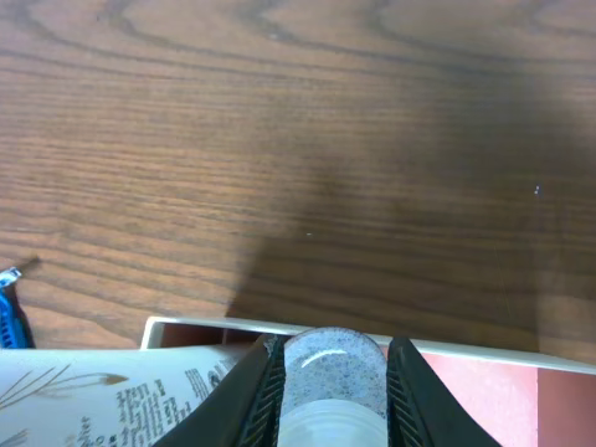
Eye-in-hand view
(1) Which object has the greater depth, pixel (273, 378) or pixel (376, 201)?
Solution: pixel (376, 201)
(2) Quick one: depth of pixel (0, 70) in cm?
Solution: 33.1
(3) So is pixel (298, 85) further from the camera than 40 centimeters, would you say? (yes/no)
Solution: No.
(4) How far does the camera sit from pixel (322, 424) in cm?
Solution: 8.2
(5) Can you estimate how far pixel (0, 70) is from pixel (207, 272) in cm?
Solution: 23.9
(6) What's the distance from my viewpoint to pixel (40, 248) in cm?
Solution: 28.9
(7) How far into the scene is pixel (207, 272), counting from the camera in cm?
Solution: 26.5
